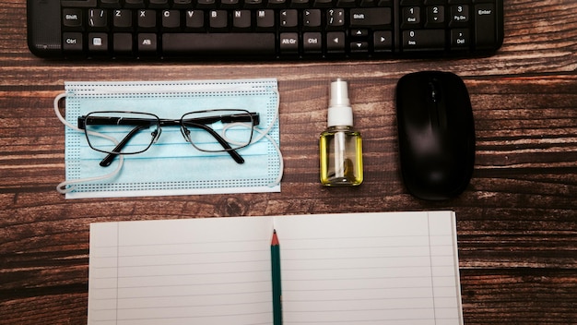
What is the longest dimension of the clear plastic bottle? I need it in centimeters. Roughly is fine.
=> ~9 cm
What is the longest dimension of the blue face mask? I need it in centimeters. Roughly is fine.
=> ~17 cm
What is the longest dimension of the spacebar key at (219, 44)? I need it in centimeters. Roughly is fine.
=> ~9 cm
